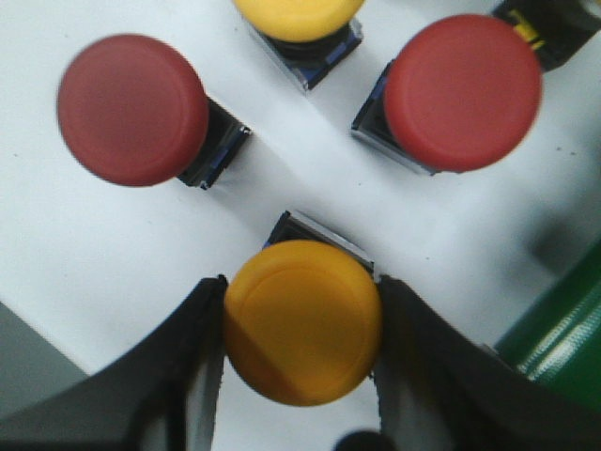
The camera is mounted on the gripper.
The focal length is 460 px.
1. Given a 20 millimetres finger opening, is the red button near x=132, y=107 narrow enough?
no
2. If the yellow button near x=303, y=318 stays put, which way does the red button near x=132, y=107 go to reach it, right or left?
right
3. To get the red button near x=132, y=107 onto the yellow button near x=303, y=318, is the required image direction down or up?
down
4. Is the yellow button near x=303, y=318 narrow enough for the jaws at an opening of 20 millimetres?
no
